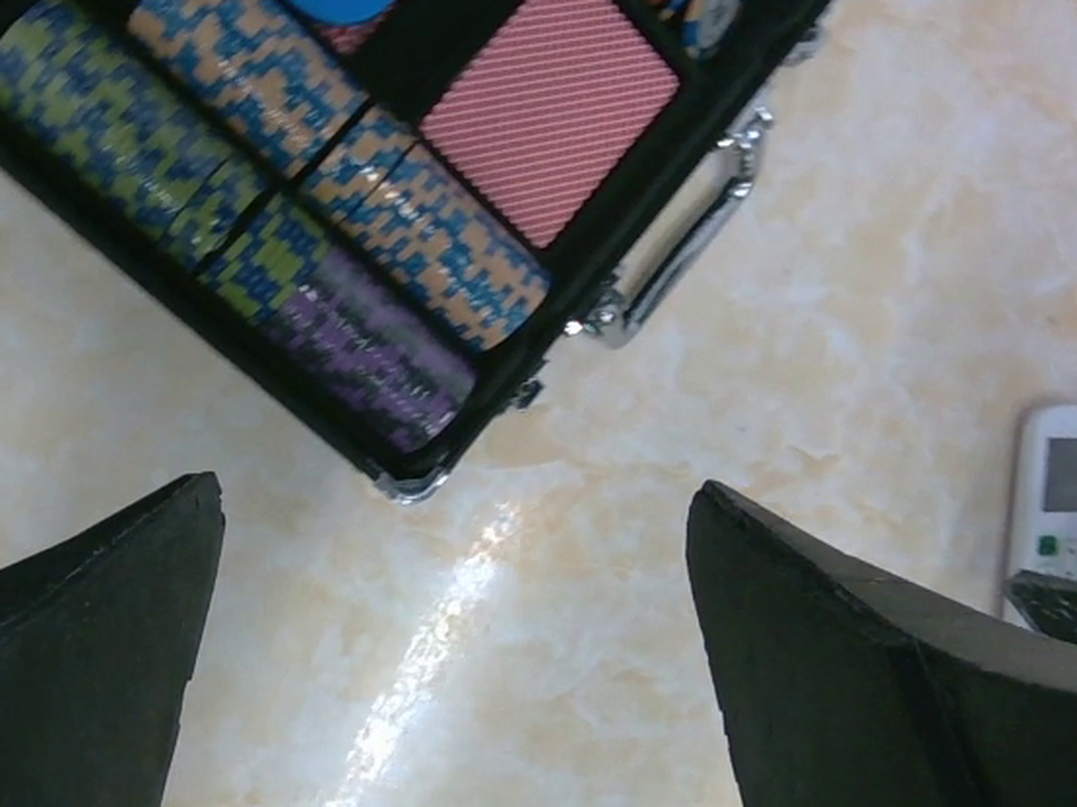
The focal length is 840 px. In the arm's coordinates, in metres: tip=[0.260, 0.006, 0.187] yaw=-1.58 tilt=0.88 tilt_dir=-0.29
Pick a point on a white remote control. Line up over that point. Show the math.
White remote control: pixel (1058, 462)
Spot straight below the gripper: (315, 436)
Offset right in the picture ≈ 0.361 m
Offset up in the picture ≈ -0.022 m
Picture right, in the arm's axes = (cos(yaw), sin(yaw)) = (cos(-1.58), sin(-1.58)) = (-0.009, -1.000)
Picture up, in the arm's axes = (-sin(yaw), cos(yaw)) = (1.000, -0.009)
Move = offset right × picture right + offset up × picture up = 0.361 × (-0.009, -1.000) + (-0.022) × (1.000, -0.009) = (-0.025, -0.361) m
Goal = tip + move = (0.260, 0.006) + (-0.025, -0.361) = (0.235, -0.355) m
Length of the move = √((-0.025)² + (-0.361)²) = 0.362 m
Lined up already (within 0.02 m)? 0.362 ≥ 0.02, so no
